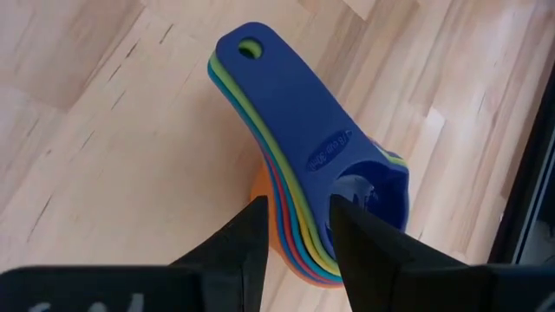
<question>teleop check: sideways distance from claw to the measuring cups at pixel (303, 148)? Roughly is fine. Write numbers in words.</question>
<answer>Two millimetres to the right</answer>
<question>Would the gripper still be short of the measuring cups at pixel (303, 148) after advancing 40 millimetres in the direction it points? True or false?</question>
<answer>False</answer>
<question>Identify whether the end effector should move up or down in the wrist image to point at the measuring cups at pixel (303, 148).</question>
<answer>Up</answer>
